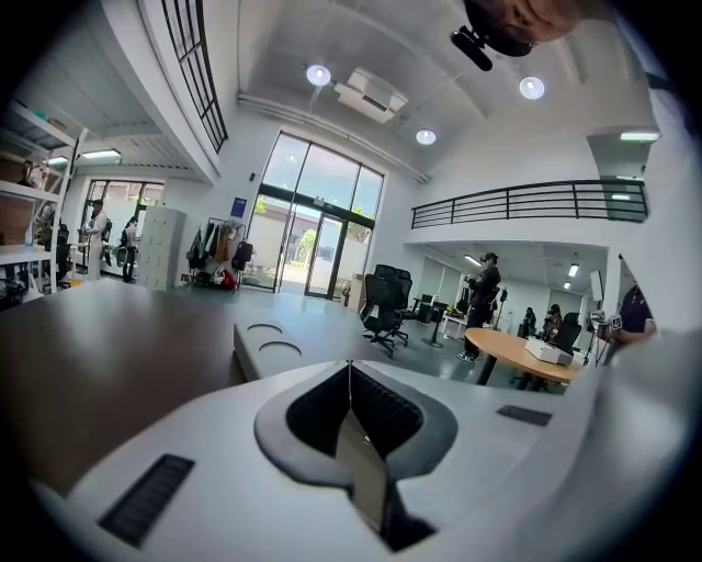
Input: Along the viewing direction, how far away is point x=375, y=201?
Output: 508.2 centimeters.
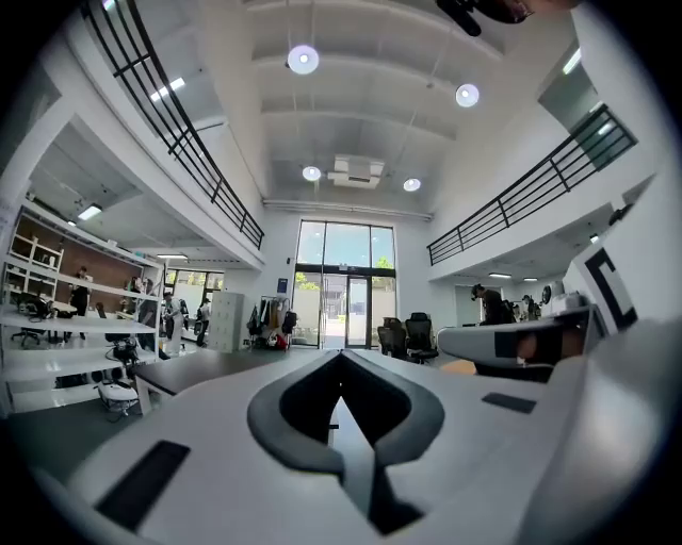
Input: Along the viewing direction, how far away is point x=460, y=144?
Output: 343.3 centimeters.
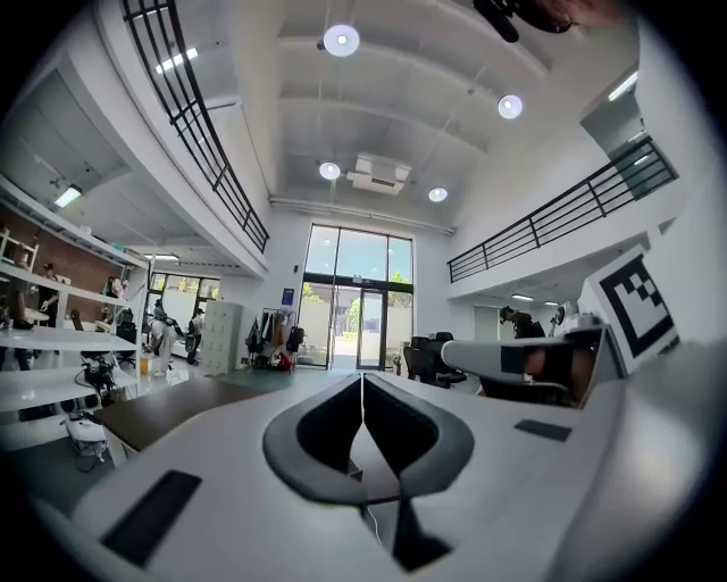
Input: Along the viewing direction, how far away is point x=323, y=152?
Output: 407.9 centimeters.
